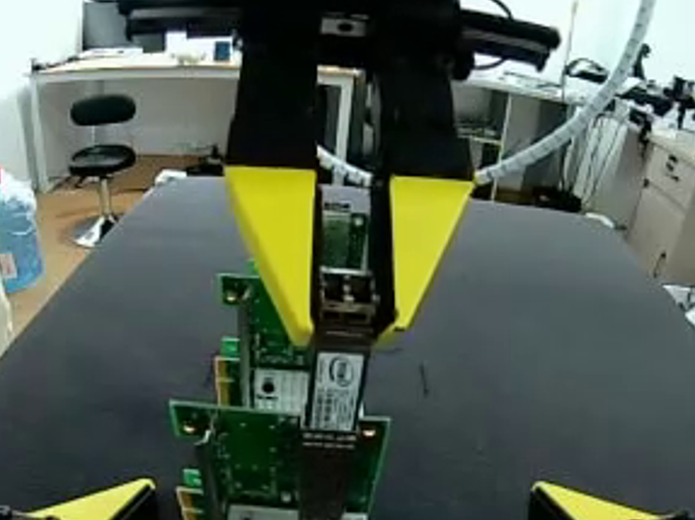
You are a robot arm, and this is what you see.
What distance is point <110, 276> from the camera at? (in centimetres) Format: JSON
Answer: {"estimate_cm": 48}
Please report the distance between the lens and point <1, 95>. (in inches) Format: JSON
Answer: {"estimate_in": 83}
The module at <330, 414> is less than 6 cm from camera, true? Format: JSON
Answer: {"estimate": false}
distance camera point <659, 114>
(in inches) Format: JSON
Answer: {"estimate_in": 72}
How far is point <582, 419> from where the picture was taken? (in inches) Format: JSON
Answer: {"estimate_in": 14}
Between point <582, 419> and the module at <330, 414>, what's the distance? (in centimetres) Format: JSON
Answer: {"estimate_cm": 31}
